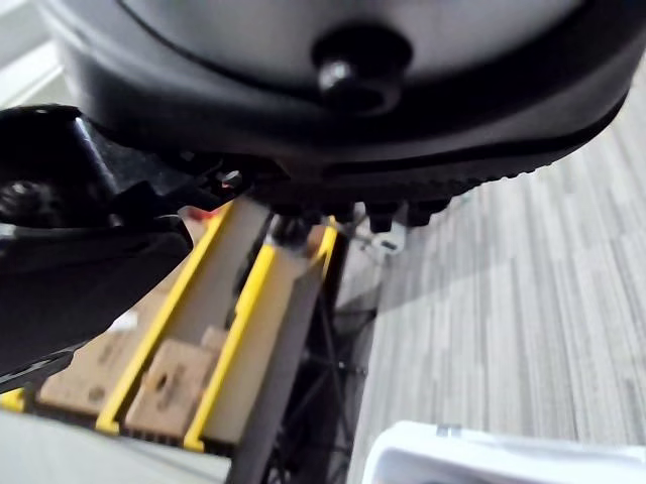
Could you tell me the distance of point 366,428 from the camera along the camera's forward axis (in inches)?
45.71

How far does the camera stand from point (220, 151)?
0.207 ft

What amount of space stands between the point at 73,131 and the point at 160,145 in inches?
1.15

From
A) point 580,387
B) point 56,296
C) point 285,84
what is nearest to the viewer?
point 285,84

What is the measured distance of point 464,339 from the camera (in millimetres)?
946

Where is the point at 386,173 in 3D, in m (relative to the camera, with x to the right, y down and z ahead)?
(0.013, -0.016, 0.069)

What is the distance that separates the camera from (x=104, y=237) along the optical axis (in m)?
0.074

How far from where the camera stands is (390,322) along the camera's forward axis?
4.242 ft

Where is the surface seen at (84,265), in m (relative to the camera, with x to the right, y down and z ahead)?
(-0.060, 0.005, 0.075)

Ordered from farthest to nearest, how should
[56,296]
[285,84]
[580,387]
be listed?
[580,387] → [56,296] → [285,84]

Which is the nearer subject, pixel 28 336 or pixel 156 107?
pixel 156 107

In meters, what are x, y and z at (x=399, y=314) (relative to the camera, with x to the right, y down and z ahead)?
(0.292, 0.280, 1.263)

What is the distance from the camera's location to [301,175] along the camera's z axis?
7.1 centimetres

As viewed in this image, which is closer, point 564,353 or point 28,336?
point 28,336

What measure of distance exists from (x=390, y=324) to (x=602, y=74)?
1.305 metres

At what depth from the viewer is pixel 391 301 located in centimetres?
133.4

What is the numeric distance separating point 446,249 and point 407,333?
354 millimetres

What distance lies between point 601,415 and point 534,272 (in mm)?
358

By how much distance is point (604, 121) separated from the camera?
2.64 inches

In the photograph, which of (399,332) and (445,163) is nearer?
(445,163)

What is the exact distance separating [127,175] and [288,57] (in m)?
0.049

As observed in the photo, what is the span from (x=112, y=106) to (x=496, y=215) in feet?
3.645

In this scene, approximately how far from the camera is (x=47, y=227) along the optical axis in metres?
0.069
